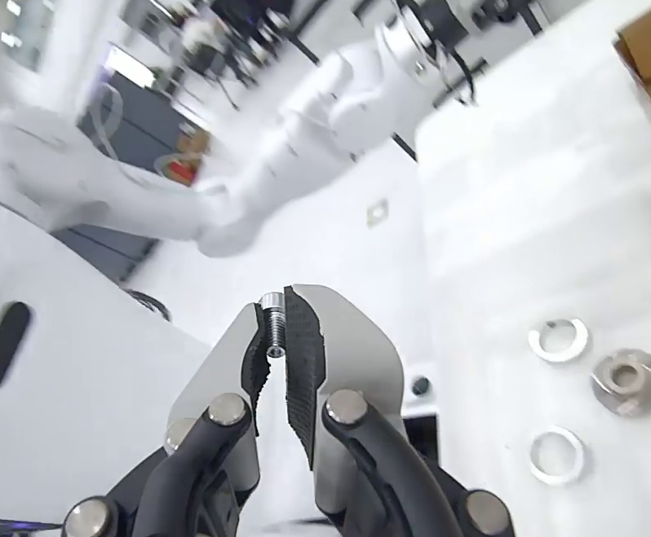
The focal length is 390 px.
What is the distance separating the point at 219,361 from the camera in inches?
3.96

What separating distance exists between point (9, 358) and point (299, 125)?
14.09 inches

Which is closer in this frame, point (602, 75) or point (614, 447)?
point (614, 447)

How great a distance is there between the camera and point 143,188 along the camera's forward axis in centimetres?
51.5

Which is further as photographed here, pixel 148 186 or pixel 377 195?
pixel 377 195

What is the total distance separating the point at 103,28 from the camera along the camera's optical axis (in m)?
5.10

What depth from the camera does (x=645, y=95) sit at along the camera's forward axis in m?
0.43

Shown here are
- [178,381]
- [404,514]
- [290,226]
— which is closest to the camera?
[404,514]

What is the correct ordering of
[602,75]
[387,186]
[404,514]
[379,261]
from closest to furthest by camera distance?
[404,514] < [602,75] < [379,261] < [387,186]

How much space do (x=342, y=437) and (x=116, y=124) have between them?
4631 mm

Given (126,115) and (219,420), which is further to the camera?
(126,115)

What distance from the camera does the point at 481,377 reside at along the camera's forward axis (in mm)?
421

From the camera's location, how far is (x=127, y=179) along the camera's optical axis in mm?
497

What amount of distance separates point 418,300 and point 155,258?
3218 mm

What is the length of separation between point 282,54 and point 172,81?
4.335ft

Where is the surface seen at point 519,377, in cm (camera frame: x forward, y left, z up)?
(39.1, -19.4, -11.2)

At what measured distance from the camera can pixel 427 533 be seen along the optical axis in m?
0.06

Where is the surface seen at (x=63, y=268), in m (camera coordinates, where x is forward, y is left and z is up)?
(0.329, 0.231, 0.000)

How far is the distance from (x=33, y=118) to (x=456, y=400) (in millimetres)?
549

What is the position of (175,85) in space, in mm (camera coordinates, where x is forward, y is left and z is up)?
(4344, 1654, 1964)

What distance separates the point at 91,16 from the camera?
5032 millimetres

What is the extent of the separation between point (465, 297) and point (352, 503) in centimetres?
44.1

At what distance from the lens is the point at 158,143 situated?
414.4cm
